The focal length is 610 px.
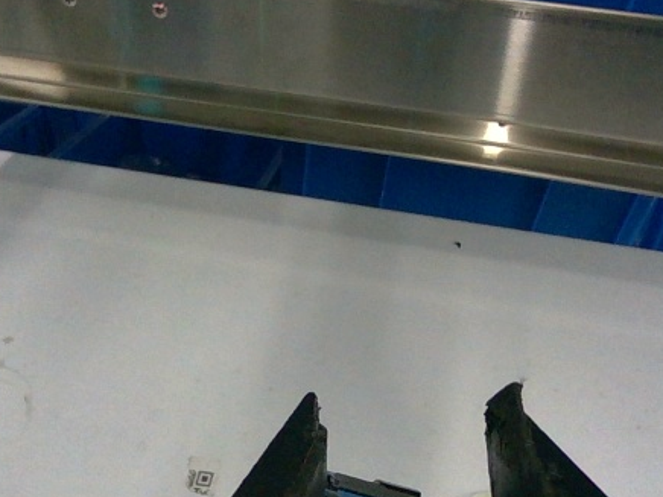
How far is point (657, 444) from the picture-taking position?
13.14 inches

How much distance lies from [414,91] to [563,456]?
30.4 centimetres

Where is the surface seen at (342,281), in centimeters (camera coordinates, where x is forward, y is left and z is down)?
(41.5, -0.8, 2.3)

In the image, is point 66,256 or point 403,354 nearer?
point 403,354

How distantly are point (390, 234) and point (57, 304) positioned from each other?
23.0 cm

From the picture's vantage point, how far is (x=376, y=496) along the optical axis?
0.09 meters

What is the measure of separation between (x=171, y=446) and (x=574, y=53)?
0.980 feet

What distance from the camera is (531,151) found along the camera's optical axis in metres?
0.37

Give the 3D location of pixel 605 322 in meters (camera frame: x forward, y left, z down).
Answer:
(0.394, -0.181, 0.049)

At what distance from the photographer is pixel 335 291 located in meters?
0.41

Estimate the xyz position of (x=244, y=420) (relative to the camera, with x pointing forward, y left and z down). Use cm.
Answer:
(33.9, 4.9, 9.6)

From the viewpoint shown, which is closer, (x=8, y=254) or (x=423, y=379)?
(x=423, y=379)

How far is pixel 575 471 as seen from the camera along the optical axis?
75mm

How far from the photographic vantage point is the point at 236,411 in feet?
1.12

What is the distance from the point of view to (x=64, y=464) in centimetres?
31.9

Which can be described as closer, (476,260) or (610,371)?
(610,371)

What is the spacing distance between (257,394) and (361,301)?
0.10m

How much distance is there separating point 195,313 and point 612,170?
27.6 cm

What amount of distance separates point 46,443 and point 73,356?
0.06m

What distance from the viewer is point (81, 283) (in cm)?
41.1

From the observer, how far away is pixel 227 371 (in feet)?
1.19

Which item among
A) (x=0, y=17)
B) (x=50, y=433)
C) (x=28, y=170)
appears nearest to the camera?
(x=50, y=433)

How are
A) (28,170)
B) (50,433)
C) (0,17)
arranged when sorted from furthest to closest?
(28,170) → (0,17) → (50,433)
